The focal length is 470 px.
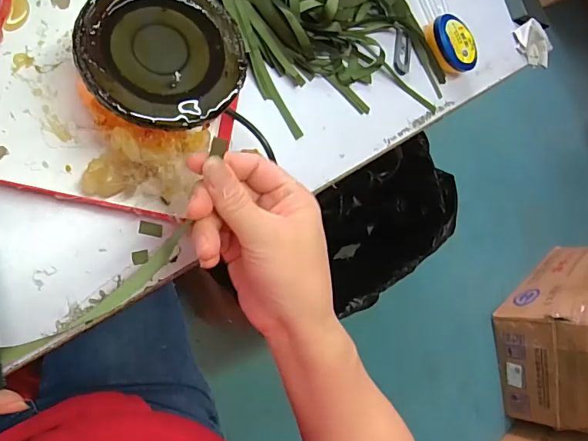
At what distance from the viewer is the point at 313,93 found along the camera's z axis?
0.45 meters

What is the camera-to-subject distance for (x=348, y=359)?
307mm

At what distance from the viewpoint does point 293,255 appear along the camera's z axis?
0.28 metres

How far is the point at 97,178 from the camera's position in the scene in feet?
1.03

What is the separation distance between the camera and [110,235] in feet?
1.09

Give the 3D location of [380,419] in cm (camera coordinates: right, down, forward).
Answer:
(7.3, 14.1, 32.8)

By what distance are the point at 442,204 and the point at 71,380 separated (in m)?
0.79

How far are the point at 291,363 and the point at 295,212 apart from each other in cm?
10.0

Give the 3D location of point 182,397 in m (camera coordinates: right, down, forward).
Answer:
(-0.113, 0.187, 0.465)

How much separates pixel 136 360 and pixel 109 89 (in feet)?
1.00

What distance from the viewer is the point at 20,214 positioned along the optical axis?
0.973 feet

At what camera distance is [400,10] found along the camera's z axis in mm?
526

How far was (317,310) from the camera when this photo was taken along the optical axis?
288 millimetres

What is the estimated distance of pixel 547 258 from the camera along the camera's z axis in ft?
5.96

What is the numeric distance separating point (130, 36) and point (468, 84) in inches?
18.32

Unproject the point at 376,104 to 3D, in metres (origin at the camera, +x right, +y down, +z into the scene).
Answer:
(0.093, -0.122, 0.491)
